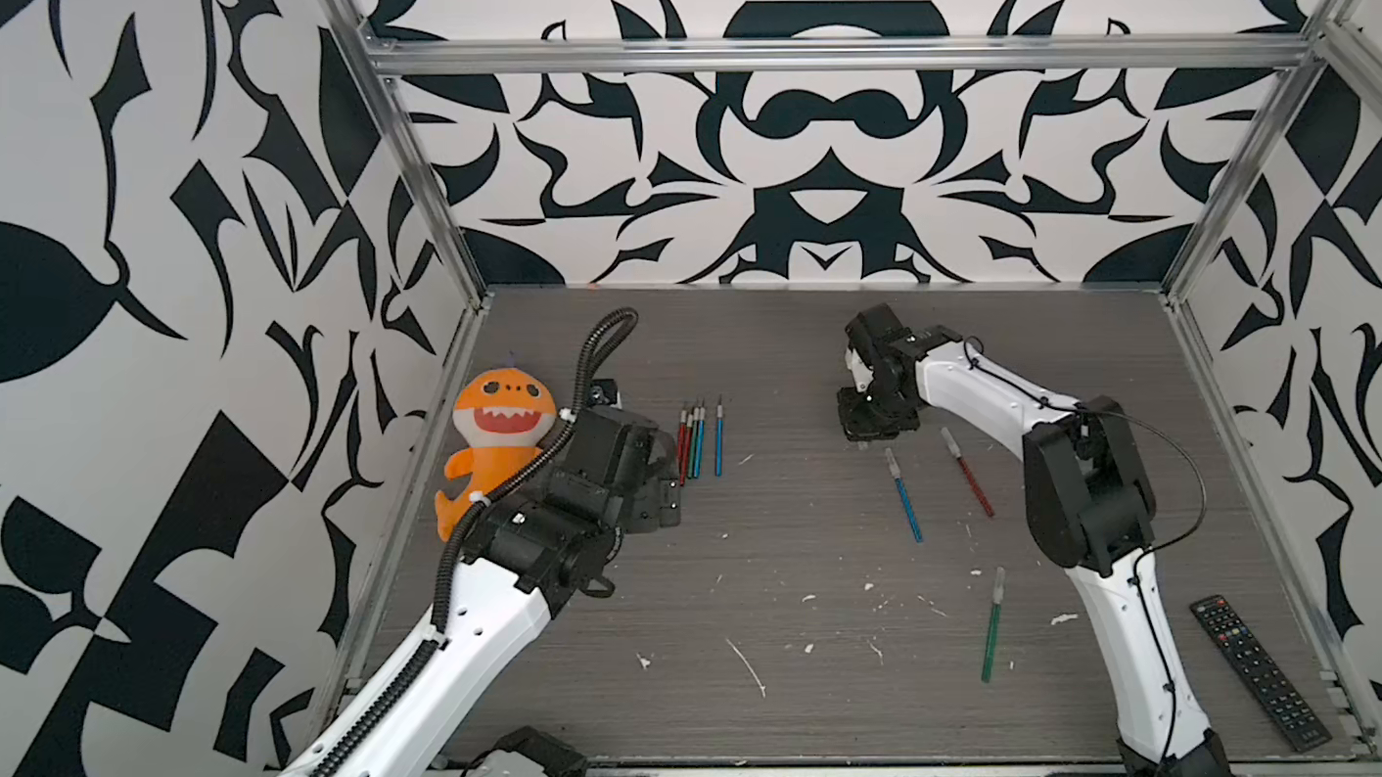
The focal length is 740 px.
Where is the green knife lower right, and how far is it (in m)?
(998, 592), 0.902 m
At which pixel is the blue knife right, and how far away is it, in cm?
(909, 511), 98.6 cm
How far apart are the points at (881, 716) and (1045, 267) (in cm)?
77.6
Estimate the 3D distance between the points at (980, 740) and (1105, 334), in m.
0.68
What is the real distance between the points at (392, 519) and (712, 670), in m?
0.51
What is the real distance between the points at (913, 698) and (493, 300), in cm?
88.7
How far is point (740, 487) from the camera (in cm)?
101.3
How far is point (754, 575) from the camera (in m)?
0.93
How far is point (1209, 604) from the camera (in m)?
0.89
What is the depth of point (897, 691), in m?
0.84
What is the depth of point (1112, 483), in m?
0.64
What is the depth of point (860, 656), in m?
0.86
